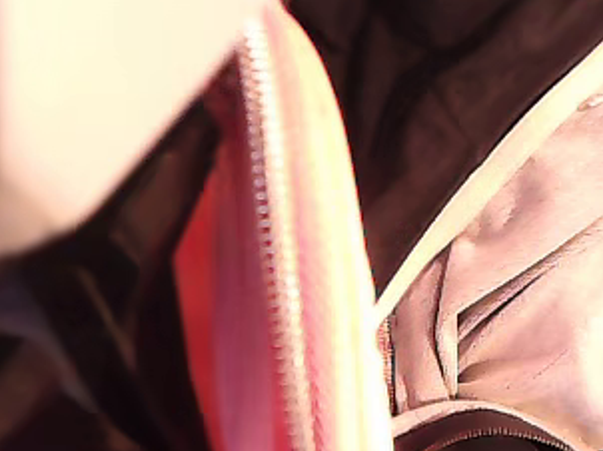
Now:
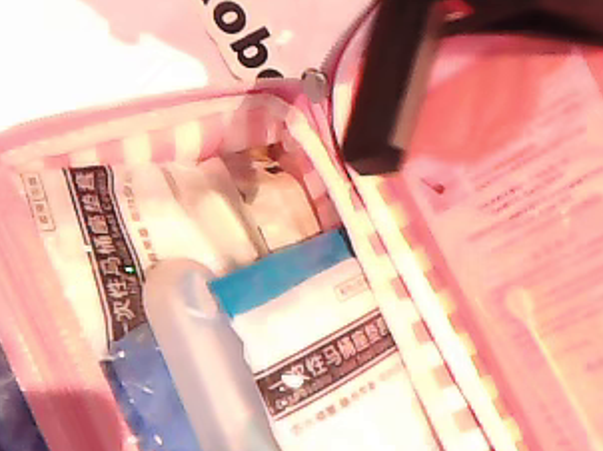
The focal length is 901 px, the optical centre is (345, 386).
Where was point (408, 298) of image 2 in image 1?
out of view
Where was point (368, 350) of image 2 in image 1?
out of view
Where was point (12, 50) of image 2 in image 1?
out of view
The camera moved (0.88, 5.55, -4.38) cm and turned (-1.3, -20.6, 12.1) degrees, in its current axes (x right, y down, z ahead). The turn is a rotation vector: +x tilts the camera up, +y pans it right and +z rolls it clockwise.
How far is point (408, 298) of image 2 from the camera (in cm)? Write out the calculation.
Match in image 1: out of view, so can't triangulate
Depth: about 33.9 cm
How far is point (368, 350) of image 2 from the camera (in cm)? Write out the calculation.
Match in image 1: out of view, so can't triangulate
Depth: about 33.1 cm
